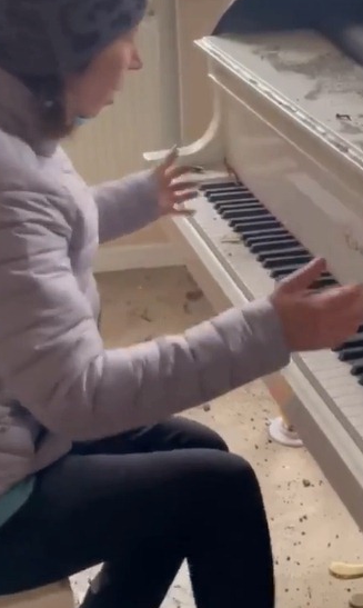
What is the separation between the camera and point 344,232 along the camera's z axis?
1.21 m

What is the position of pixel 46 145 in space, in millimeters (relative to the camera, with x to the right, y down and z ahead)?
(-146, -171, 974)

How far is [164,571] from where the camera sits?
125cm

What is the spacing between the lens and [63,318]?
884 mm

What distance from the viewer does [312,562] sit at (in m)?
1.64

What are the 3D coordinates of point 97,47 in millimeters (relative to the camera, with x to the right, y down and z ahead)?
(-89, -269, 944)

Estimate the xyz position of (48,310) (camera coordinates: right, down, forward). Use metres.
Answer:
(-0.13, 0.01, 0.88)

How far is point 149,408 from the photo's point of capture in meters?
0.94

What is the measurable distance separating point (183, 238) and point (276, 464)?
1.92ft

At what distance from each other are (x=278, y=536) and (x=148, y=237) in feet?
4.30

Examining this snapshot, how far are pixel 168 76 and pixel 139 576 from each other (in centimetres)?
170

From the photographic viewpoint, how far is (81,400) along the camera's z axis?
90 centimetres

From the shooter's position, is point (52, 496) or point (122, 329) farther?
point (122, 329)

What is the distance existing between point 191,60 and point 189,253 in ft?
3.74

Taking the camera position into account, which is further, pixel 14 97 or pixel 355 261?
pixel 355 261

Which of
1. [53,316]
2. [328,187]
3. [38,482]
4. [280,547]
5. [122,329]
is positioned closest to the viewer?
[53,316]

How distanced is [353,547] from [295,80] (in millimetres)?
852

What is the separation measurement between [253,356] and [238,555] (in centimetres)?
30

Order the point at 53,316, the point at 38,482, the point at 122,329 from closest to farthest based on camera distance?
the point at 53,316 < the point at 38,482 < the point at 122,329

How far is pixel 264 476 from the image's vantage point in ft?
6.15

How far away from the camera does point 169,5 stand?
252cm

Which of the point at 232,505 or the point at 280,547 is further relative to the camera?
the point at 280,547

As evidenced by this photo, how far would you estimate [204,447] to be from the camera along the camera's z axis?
1.26 meters
